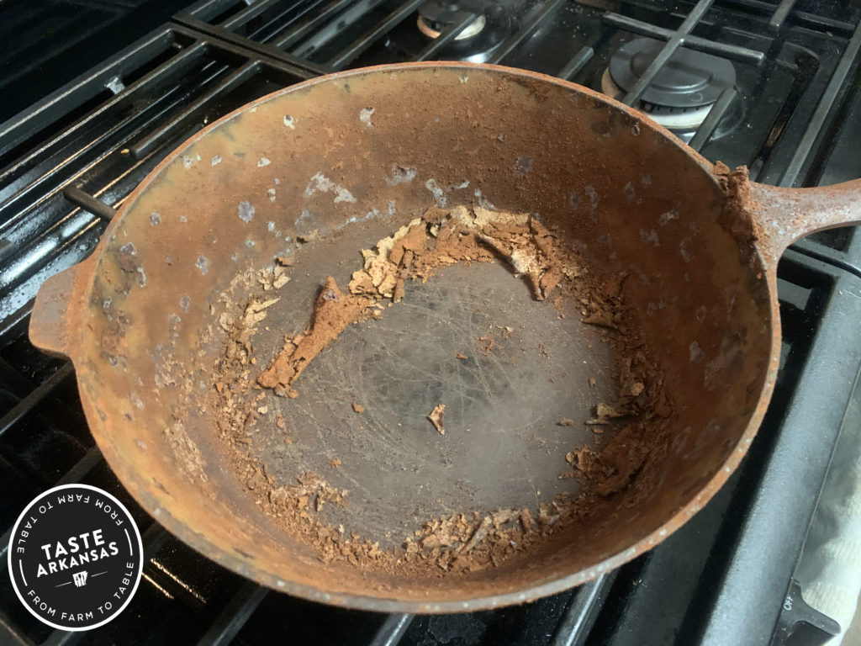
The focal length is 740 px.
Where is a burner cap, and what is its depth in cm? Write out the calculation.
Location: (674, 76)
Edge pixels: (609, 67), (732, 84)
Size in pixels = sqrt((732 - 609)^2 + (84 - 67)^2) = 124 px
Real size: about 7.4 cm
Distance from the camera = focal length * real size / size in pixels = 740 * 7.4 / 124 = 44.2 cm
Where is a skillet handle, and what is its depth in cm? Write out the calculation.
Location: (58, 311)
Edge pixels: (45, 352), (91, 256)
Size in pixels = sqrt((91 - 45)^2 + (352 - 256)^2) = 106 px
Real size: about 4.1 cm
Distance from the camera = focal length * real size / size in pixels = 740 * 4.1 / 106 = 28.6 cm
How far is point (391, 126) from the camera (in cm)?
39.6
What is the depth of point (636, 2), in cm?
49.6
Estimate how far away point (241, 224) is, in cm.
38.7
